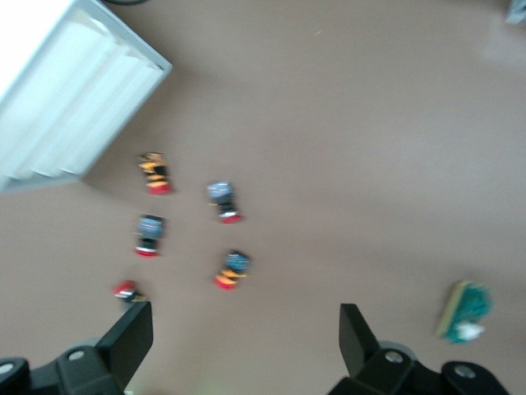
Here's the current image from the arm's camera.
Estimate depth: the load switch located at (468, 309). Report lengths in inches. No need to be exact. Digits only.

24

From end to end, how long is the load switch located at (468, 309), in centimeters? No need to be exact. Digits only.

13

